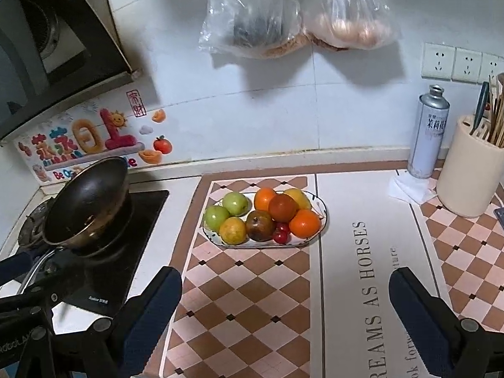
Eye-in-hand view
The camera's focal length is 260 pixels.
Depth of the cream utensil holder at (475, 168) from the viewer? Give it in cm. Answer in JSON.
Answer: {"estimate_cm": 43.7}
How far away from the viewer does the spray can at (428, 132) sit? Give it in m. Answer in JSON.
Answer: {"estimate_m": 0.538}
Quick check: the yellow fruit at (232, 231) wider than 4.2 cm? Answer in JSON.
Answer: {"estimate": true}
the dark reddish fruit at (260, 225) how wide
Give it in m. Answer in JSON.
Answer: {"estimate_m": 0.059}
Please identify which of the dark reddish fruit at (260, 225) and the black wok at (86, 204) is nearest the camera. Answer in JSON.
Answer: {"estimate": "dark reddish fruit"}
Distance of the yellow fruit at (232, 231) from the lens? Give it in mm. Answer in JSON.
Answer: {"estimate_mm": 510}
